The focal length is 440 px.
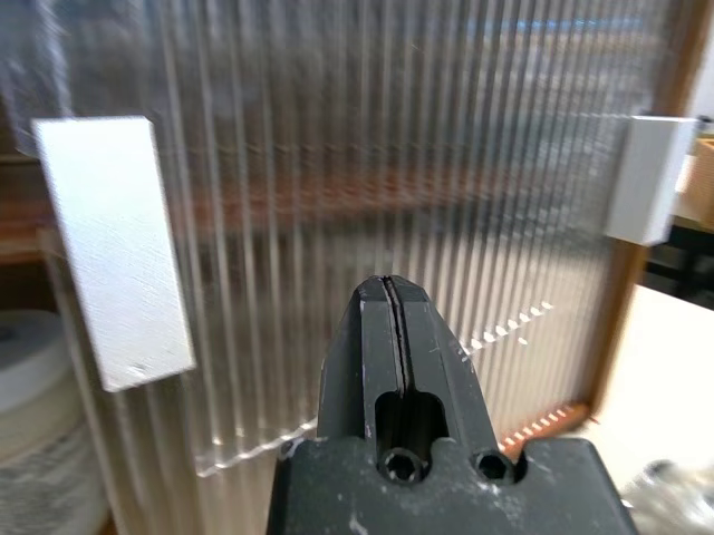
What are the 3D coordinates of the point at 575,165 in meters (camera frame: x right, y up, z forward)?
(0.099, 0.047, 0.201)

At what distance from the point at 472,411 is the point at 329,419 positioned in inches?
0.86

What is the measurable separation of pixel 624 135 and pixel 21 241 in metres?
0.247

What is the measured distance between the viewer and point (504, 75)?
0.528 ft

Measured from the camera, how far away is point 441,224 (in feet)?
0.533

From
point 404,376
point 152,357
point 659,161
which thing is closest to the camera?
point 404,376

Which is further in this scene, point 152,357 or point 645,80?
point 645,80

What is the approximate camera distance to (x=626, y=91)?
0.702 feet

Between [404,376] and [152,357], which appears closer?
[404,376]

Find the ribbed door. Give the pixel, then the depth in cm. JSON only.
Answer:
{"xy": [447, 167], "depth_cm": 15.7}

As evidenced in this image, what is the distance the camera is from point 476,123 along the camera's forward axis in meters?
0.160

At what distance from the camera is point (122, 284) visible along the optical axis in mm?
100

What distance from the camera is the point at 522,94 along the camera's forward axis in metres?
0.170

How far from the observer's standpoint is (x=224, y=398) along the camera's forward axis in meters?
0.133

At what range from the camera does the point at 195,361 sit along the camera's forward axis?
0.121 meters

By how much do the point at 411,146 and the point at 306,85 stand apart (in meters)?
0.041

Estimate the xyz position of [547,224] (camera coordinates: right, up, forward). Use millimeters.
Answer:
(89, 21, 207)

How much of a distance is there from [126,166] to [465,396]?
3.27 inches
